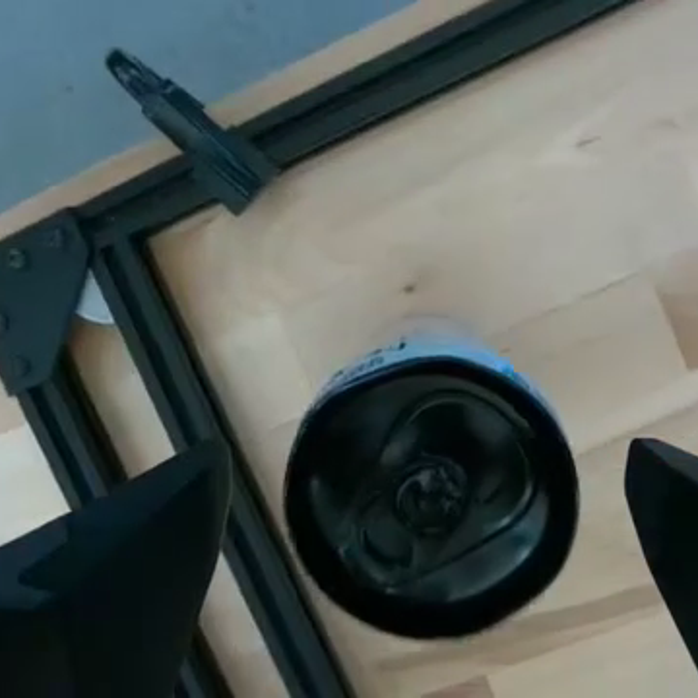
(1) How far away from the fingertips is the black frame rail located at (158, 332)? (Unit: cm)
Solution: Estimated at 18.9 cm.
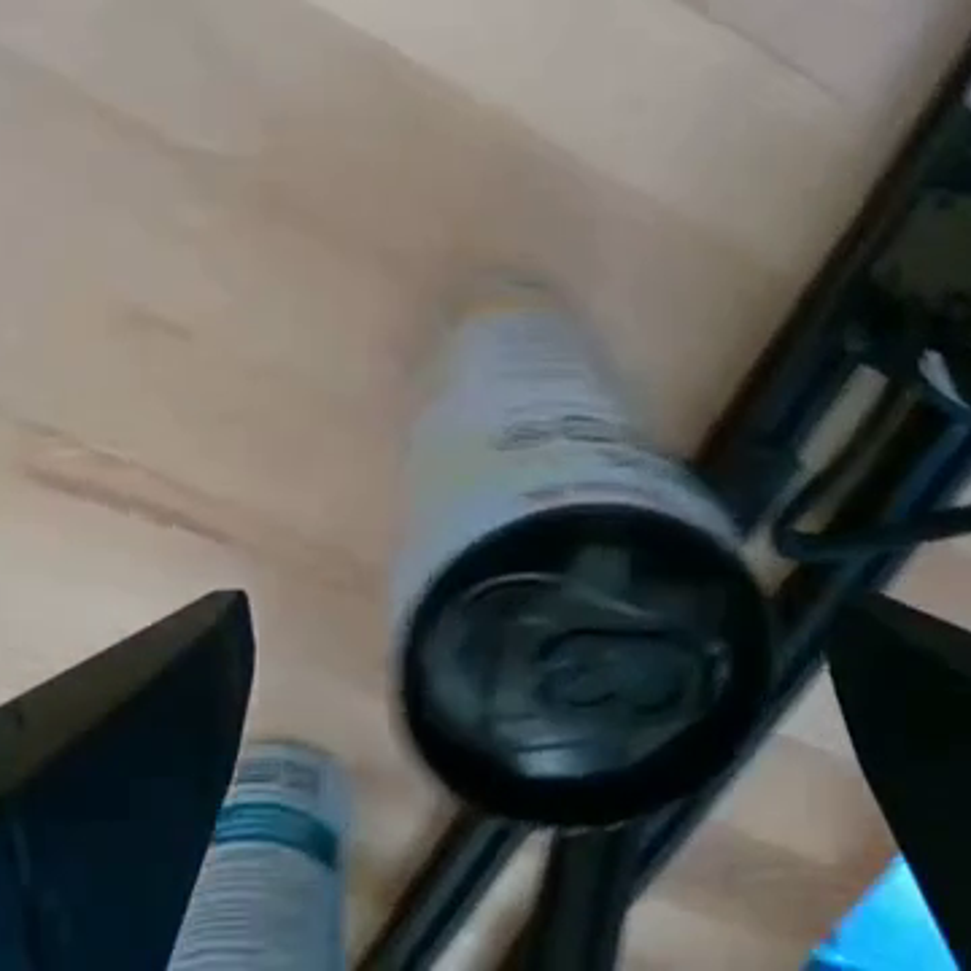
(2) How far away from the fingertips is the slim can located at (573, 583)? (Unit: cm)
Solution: Estimated at 1.1 cm.
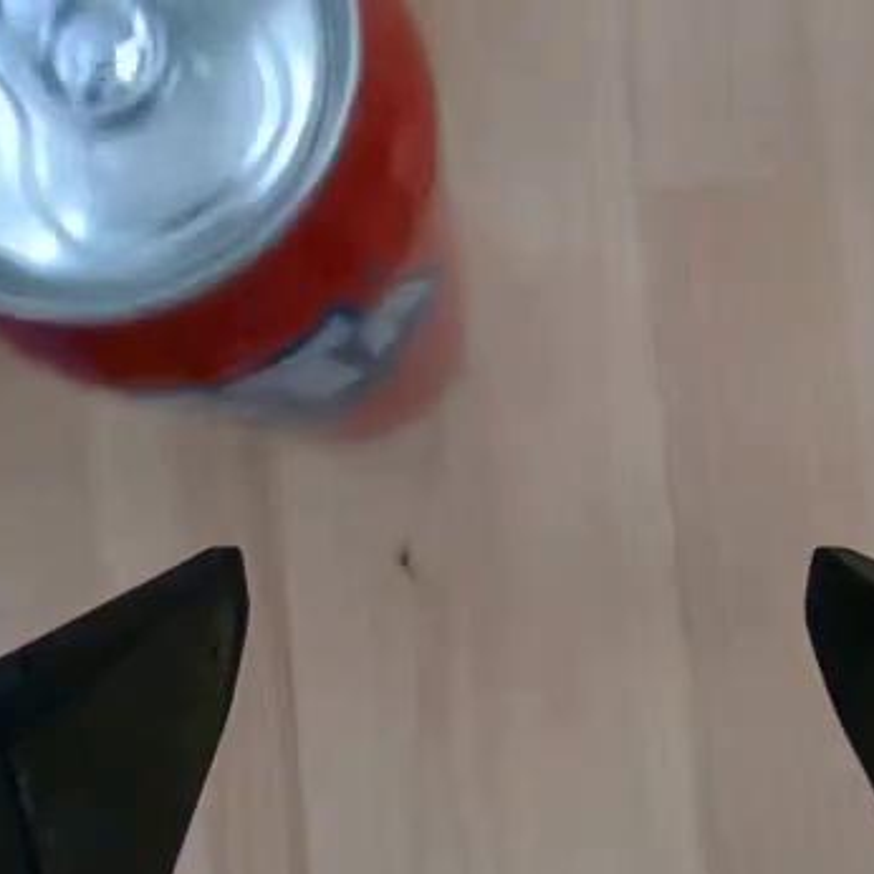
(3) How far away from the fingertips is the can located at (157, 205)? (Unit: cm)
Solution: Estimated at 6.6 cm.
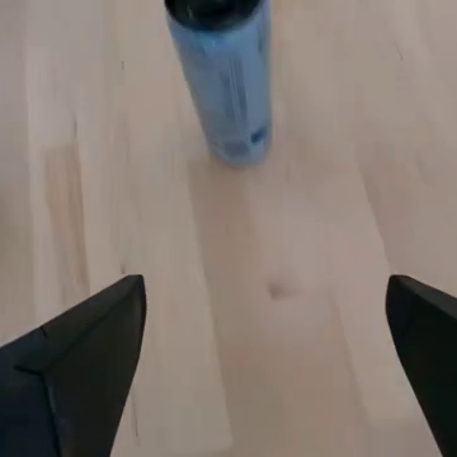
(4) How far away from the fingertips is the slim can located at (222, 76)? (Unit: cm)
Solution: Estimated at 17.0 cm.
